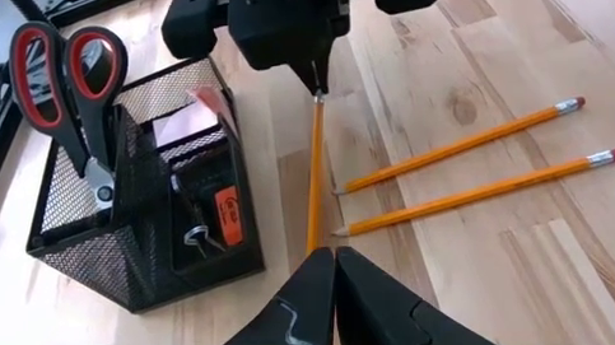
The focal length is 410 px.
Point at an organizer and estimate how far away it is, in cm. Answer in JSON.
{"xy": [115, 248], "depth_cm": 24.3}
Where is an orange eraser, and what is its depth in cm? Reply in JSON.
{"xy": [226, 195], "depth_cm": 33.0}
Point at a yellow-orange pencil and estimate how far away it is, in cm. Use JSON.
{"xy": [604, 157], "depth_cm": 26.1}
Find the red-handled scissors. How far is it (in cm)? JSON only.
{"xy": [52, 116], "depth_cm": 27.0}
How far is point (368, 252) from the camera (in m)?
0.277
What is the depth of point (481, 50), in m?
0.352
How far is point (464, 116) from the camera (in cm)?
31.8
